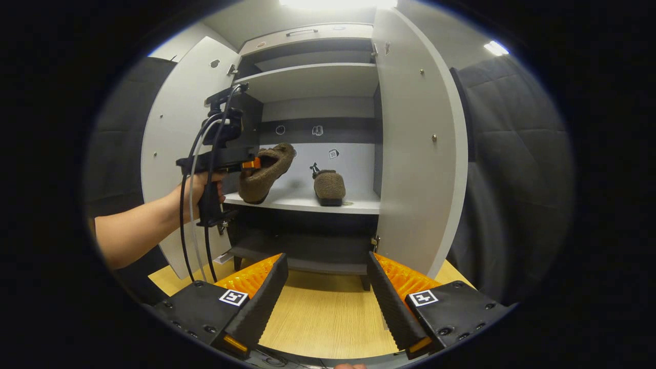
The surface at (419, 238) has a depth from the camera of 0.165 m.
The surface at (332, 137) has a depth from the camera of 0.626 m.
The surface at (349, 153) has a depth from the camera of 0.632 m.
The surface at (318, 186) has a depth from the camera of 0.406 m.
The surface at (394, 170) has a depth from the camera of 0.281 m.
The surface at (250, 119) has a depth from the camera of 0.551 m.
